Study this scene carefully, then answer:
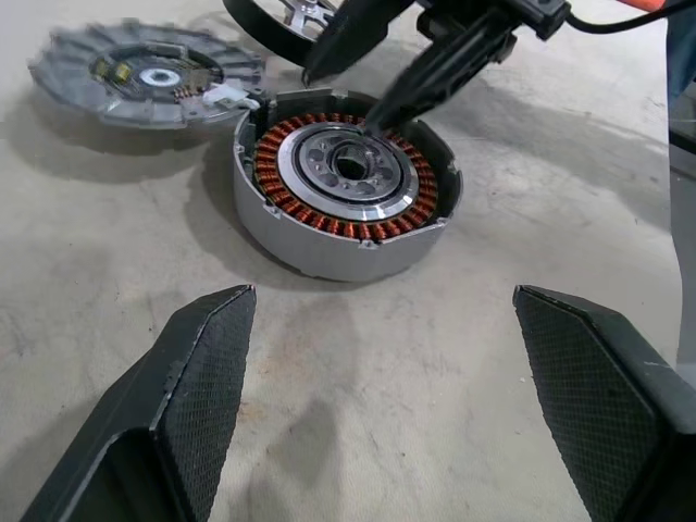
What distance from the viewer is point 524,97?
0.25 m

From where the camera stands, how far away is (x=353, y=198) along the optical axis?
0.13 metres

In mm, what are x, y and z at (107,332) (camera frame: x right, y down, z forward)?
(-61, 18, 108)

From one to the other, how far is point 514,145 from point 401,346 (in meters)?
0.14

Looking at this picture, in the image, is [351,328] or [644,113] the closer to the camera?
[351,328]

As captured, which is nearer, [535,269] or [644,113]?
[535,269]

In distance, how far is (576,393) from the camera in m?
0.07

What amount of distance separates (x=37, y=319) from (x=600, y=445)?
125 millimetres

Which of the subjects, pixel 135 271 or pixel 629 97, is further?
pixel 629 97

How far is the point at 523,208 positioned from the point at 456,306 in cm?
6.8

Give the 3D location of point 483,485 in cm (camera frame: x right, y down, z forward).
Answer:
(3.3, 5.5, 10.4)

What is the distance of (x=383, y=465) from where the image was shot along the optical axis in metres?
0.10

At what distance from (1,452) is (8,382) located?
16 mm

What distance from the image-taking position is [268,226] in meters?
0.12

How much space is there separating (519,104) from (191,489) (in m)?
0.25

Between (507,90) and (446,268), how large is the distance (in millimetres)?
151

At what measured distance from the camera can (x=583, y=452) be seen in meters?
0.07

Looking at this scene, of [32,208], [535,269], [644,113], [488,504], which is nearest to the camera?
[488,504]

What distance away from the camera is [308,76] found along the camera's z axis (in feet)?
0.55

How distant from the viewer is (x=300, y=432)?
0.346ft

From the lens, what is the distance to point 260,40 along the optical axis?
168mm

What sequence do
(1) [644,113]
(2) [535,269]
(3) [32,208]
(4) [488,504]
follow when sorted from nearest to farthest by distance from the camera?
(4) [488,504]
(3) [32,208]
(2) [535,269]
(1) [644,113]

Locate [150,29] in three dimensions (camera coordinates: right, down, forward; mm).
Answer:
(-77, -91, 165)
